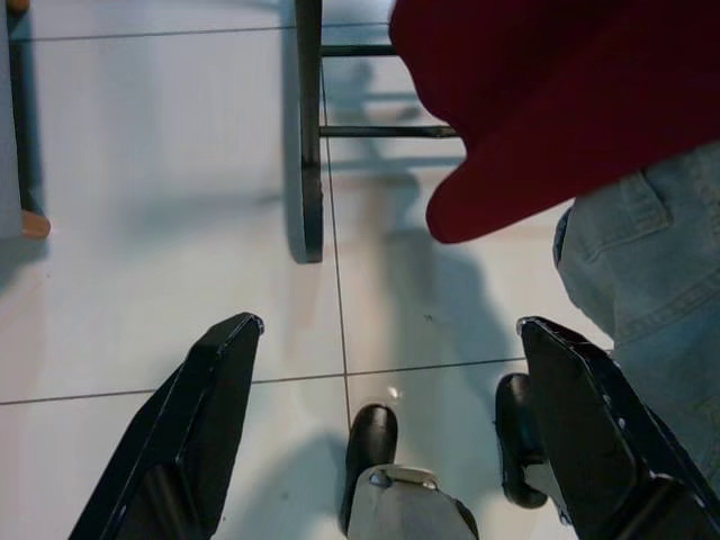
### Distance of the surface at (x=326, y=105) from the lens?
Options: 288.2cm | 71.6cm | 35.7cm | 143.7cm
71.6cm

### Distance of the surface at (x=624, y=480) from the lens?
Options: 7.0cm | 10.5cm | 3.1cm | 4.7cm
7.0cm

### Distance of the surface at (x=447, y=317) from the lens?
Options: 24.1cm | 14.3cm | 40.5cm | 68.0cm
68.0cm

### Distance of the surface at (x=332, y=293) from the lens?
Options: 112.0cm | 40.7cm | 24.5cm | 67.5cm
67.5cm

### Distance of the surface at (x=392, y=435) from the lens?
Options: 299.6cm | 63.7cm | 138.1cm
63.7cm

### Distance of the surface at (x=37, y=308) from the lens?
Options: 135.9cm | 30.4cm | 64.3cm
64.3cm

